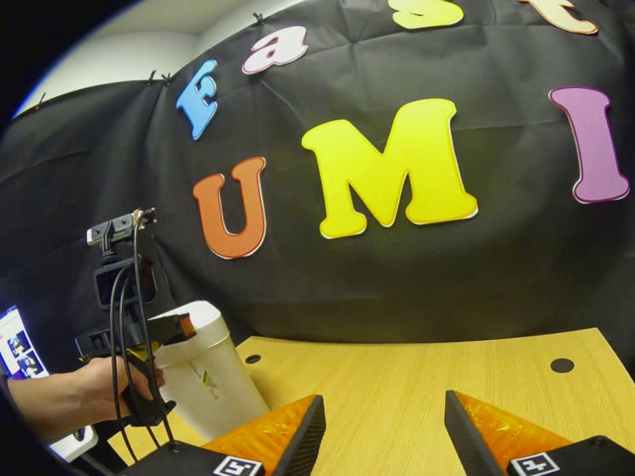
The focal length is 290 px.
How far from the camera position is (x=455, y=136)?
1.593 ft

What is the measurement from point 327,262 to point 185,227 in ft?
1.865

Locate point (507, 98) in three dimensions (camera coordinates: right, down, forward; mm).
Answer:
(362, -358, 418)

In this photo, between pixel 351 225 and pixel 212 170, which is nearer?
pixel 351 225

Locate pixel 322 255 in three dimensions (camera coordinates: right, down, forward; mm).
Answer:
(11, 49, 679)

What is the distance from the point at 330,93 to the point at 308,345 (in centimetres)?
78.3

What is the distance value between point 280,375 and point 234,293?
33.4 cm

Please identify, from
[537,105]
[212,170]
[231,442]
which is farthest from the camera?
[212,170]

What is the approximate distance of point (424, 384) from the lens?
18.50 inches

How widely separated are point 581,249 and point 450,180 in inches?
13.22

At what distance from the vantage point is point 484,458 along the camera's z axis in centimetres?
5.4

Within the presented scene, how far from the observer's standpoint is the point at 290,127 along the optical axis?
0.680 m

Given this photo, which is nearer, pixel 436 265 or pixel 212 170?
pixel 436 265

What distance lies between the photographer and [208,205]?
33.08 inches

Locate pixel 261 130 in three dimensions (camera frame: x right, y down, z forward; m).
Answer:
(-0.173, -0.341, 0.726)

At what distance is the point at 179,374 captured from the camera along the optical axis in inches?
15.22

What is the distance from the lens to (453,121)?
483 millimetres

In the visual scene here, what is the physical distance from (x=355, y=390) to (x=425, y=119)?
676 millimetres

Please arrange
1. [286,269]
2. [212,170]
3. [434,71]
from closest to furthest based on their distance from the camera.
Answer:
1. [434,71]
2. [286,269]
3. [212,170]

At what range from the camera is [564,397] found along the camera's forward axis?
0.264m

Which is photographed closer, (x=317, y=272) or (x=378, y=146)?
(x=378, y=146)

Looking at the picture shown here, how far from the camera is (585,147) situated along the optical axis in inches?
13.30

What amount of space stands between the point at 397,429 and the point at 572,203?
1.991 ft
